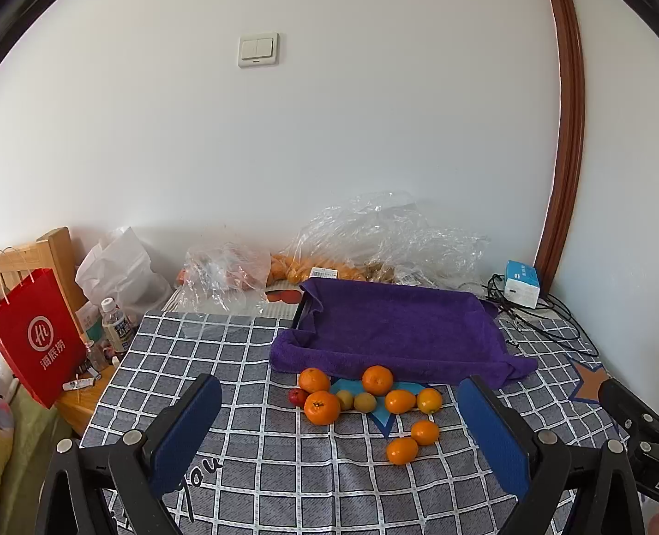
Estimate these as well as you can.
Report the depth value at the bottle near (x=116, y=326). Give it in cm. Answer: It's 44.8 centimeters away.
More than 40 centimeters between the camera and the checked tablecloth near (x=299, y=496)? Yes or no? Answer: no
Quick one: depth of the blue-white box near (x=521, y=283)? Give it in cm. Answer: The camera is 54.3 centimeters from the blue-white box near (x=521, y=283).
